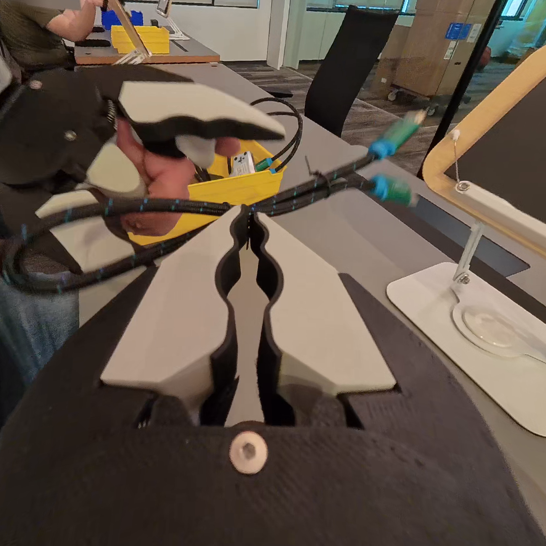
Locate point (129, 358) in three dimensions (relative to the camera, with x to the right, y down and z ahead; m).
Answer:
(-0.032, 0.019, 0.068)

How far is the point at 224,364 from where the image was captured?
73mm

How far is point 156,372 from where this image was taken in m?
0.066

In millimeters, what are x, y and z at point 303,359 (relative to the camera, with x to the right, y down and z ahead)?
(6, 19, 72)

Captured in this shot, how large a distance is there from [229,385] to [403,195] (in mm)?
260

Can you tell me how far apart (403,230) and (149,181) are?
517 mm

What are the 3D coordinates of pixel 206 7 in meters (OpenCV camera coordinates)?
(-0.964, -3.824, 3.951)

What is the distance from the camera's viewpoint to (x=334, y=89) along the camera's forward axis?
123.5cm

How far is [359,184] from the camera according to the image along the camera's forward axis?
17.4 centimetres

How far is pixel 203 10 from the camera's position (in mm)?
3962

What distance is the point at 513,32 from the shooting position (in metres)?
4.436

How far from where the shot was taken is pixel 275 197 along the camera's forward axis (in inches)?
5.88

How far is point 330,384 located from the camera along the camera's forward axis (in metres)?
0.068

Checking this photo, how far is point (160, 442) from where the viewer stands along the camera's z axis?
0.172ft

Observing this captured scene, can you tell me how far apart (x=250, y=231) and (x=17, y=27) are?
87.45 inches

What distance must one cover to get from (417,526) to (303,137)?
0.964 meters
